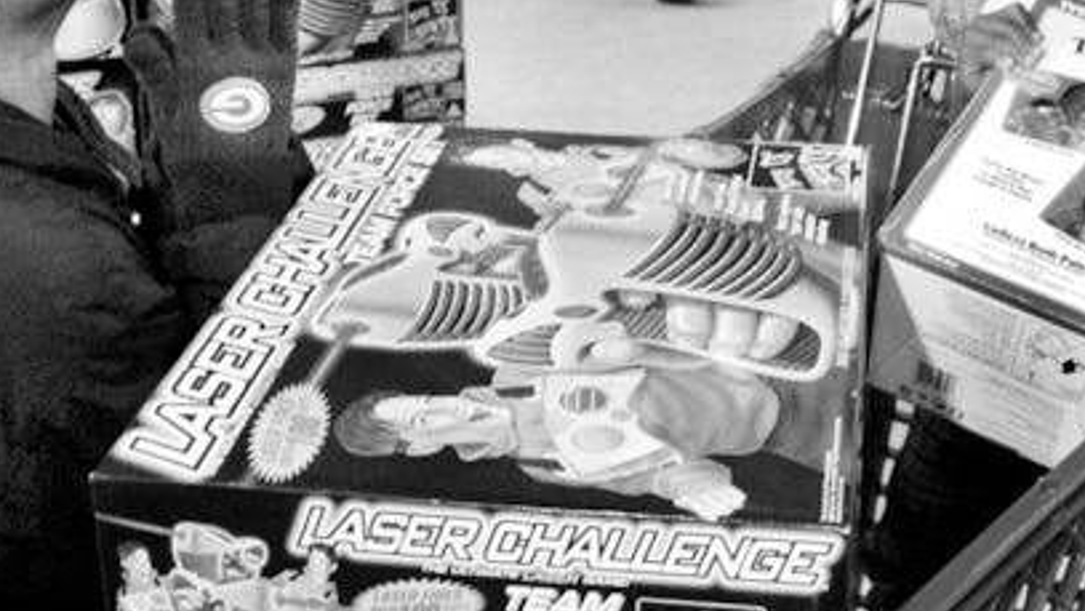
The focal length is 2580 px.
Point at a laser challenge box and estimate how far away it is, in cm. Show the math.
Pixel: (515, 428)
Edges: (99, 513), (857, 358)
Apparent size = √((857 − 99)² + (513 − 358)²) = 774 px
Real size ≈ 34.6 cm
Distance = focal length × real size ÷ apparent size = 2580 × 34.6 ÷ 774 = 115.3 cm
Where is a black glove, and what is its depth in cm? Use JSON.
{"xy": [222, 78], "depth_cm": 150.5}
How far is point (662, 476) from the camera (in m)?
1.12
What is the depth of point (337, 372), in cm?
119.8
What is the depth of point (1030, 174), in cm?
146.9
